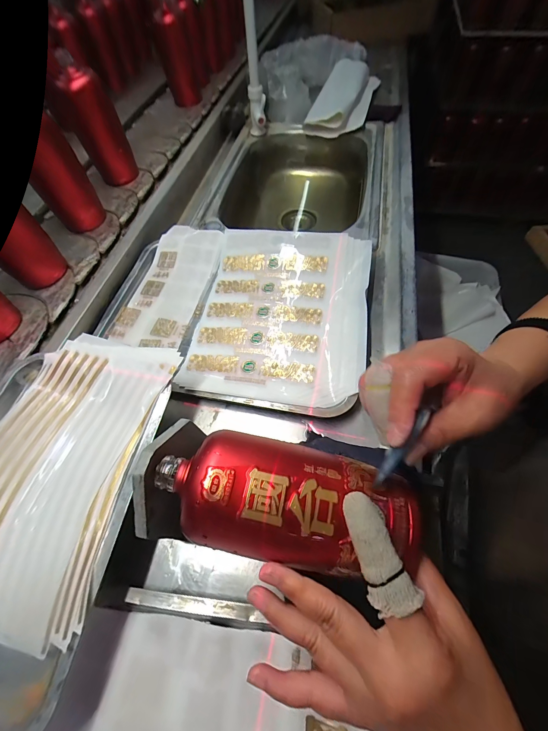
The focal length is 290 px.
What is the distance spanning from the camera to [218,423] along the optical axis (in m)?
0.37

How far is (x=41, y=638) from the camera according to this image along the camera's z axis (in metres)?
0.23

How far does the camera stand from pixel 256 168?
0.78 meters

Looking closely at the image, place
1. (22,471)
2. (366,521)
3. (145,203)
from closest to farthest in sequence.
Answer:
(366,521), (22,471), (145,203)

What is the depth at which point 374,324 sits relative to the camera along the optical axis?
41.9cm

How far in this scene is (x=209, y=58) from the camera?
0.83m

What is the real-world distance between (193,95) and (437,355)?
3.133 ft

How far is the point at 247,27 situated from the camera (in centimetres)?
56.9

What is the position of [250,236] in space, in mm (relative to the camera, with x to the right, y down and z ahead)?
(-40, -222, 504)

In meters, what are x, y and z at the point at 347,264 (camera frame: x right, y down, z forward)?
(0.117, -0.161, 0.472)

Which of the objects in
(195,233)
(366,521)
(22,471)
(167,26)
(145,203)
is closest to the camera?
(366,521)

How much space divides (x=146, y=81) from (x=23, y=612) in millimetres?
1383

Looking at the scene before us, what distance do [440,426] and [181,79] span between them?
0.99 meters

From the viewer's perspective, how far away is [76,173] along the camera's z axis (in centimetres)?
49.4

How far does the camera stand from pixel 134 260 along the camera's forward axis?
527 millimetres

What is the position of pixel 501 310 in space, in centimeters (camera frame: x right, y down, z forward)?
(72.5, -17.5, 93.7)

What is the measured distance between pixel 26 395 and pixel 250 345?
0.27m

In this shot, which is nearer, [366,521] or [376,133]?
[366,521]

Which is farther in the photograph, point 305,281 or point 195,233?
point 195,233

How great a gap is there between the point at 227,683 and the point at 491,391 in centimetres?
30.9

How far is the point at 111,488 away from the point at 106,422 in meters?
0.07

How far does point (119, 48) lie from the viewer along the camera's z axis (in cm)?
88.8

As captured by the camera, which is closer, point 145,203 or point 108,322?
point 108,322
